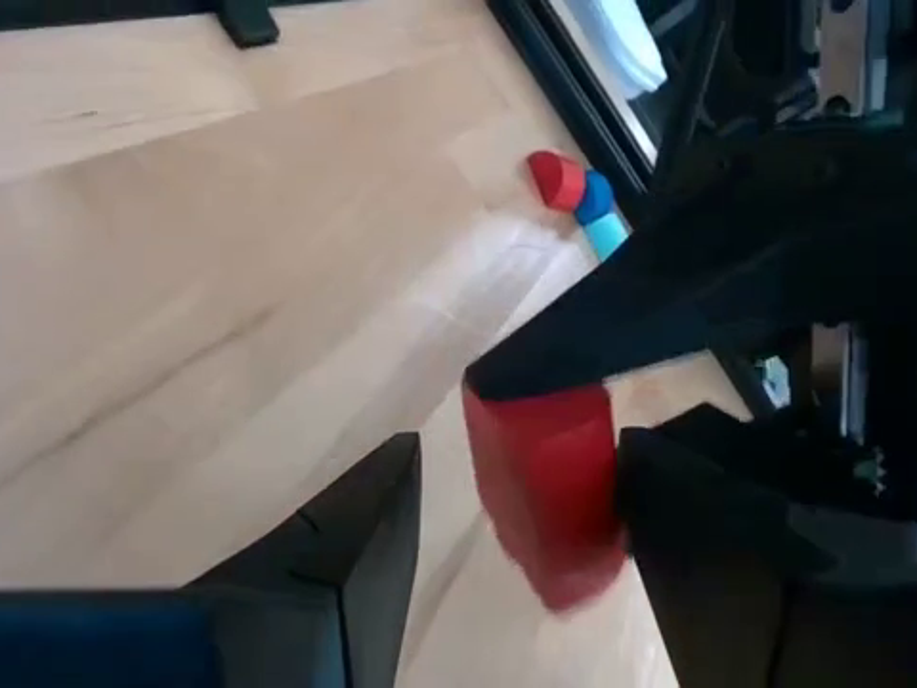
Figure out the three-component gripper-frame offset to the red block at (556, 172). Give it in centimeters. Leave out the unit. Positive means left and up and forward.
-5.4, +2.1, +31.2
